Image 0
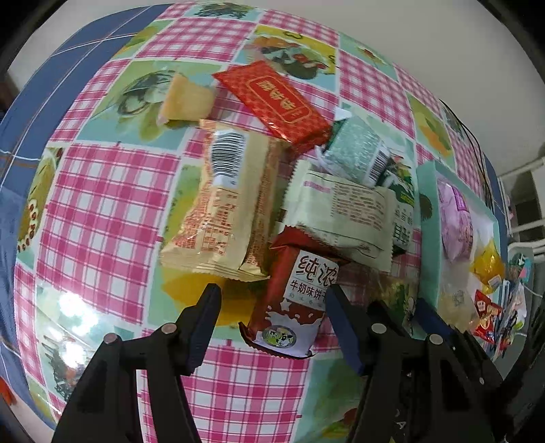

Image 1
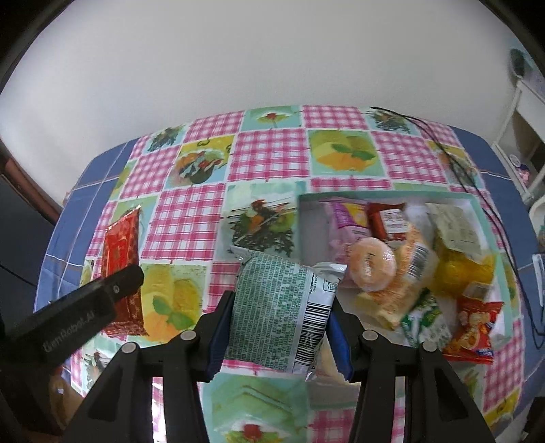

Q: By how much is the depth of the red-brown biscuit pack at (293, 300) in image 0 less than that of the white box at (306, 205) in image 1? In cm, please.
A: 12.3 centimeters.
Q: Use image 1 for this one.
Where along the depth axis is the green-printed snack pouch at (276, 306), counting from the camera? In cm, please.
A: 10.1 centimeters.
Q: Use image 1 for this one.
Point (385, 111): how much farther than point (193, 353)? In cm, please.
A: 28.3 centimeters.
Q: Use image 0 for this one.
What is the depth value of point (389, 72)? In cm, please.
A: 23.0 centimeters.
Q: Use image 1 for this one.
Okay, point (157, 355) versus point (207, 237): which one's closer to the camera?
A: Point (157, 355).
